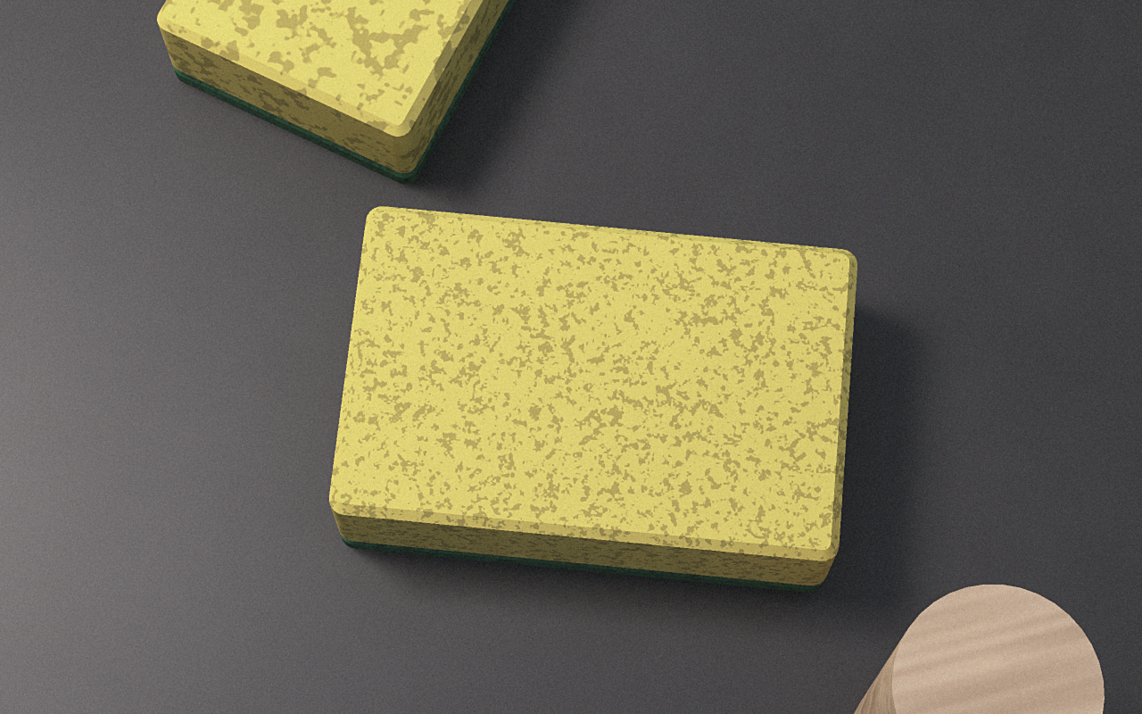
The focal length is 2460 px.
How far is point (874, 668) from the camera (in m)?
0.556
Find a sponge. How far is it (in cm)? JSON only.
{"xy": [596, 399], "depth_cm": 54.1}
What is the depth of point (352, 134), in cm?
57.6
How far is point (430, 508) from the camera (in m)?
0.533
